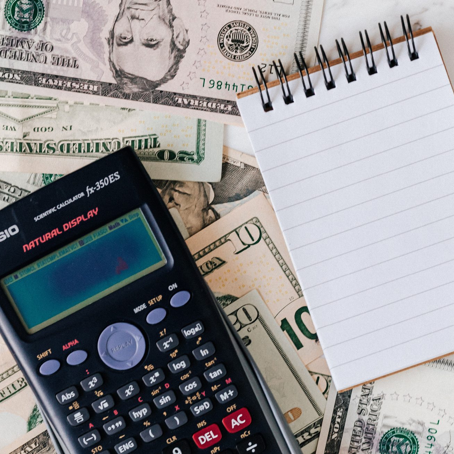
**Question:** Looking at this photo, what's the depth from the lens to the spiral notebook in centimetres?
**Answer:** 30.5 centimetres

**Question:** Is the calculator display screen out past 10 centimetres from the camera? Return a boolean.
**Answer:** true

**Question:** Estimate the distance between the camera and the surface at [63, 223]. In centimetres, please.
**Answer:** 28.6 centimetres

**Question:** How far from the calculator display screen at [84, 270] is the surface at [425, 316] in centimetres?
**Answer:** 13.2 centimetres

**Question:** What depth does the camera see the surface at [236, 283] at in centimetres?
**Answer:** 31.6 centimetres

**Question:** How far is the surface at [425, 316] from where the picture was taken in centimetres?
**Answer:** 30.6 centimetres

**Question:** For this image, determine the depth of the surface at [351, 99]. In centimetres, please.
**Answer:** 30.4 centimetres

